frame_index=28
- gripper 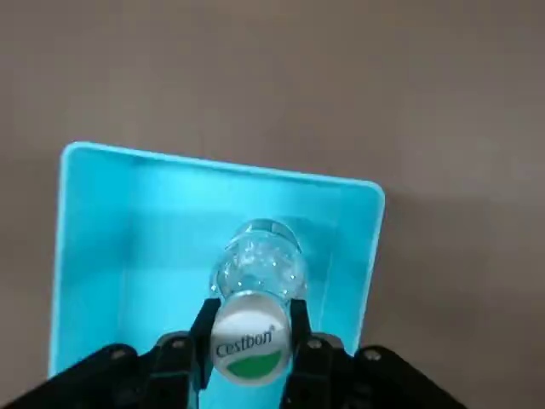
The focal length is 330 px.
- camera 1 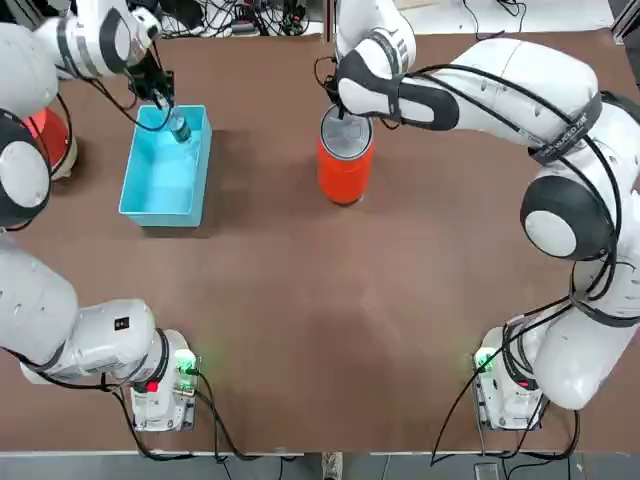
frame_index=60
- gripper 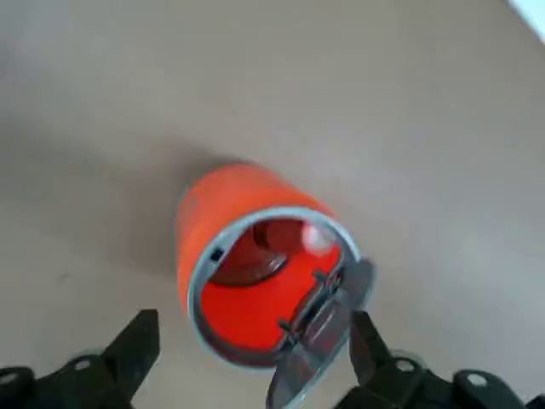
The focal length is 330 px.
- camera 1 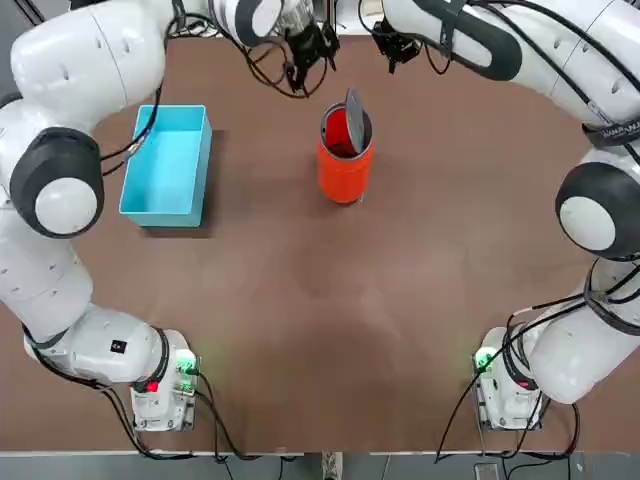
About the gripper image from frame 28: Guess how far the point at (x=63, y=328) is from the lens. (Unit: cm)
26.1 centimetres

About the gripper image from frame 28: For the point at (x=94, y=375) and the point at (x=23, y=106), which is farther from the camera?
the point at (x=23, y=106)

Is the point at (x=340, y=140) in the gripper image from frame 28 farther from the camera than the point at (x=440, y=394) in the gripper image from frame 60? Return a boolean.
true

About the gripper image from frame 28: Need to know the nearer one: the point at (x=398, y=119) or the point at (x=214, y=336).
the point at (x=214, y=336)

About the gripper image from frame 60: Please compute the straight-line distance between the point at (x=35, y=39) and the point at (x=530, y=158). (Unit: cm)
77.1 centimetres

